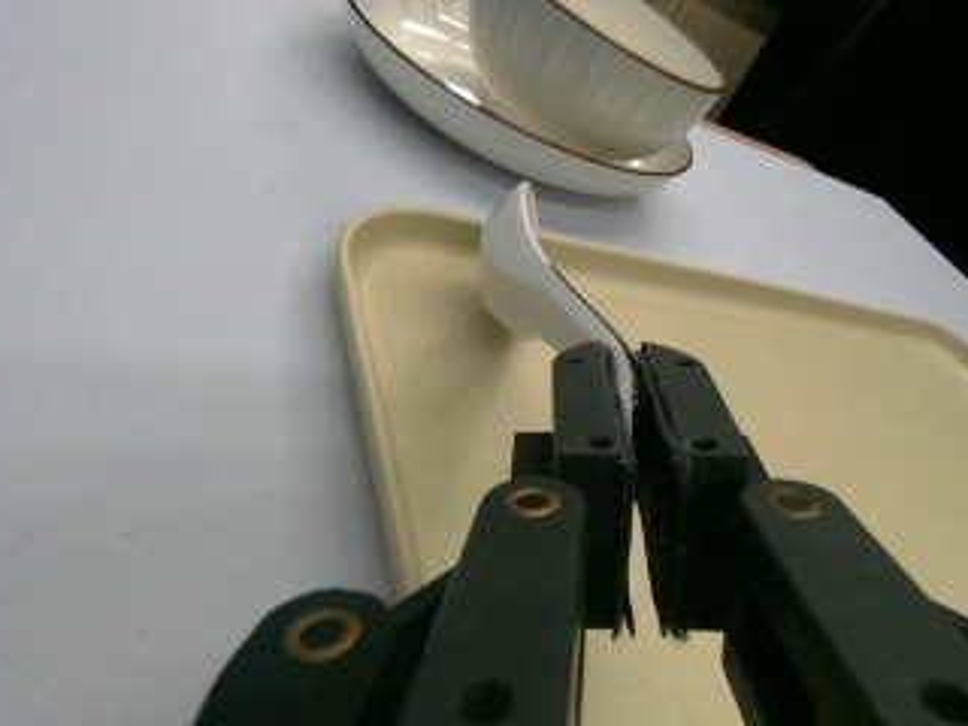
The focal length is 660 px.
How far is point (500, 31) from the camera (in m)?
0.25
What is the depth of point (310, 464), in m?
0.14
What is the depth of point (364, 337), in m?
0.15
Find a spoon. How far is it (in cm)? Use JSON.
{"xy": [524, 279], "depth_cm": 15.6}
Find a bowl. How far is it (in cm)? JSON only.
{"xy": [594, 58], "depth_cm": 23.7}
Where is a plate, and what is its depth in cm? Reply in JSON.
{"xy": [443, 92], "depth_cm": 23.9}
